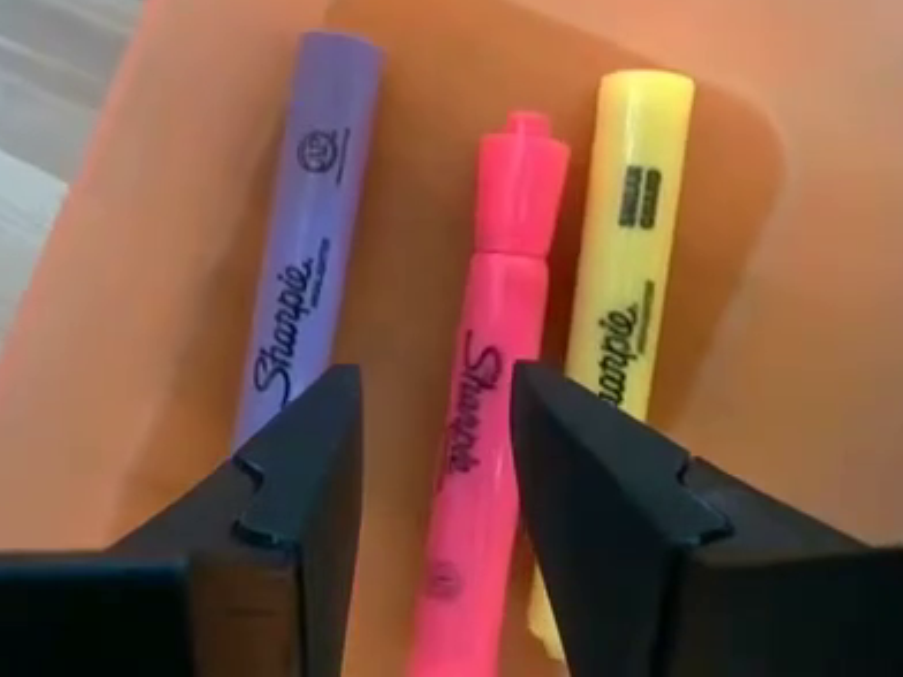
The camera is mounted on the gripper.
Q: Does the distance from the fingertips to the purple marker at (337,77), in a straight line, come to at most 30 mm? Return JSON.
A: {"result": false}
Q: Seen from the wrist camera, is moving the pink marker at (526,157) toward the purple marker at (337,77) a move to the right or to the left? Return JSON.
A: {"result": "left"}
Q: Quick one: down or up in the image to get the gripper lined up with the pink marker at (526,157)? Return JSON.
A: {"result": "up"}
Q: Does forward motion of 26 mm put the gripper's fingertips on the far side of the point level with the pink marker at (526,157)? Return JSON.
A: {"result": false}
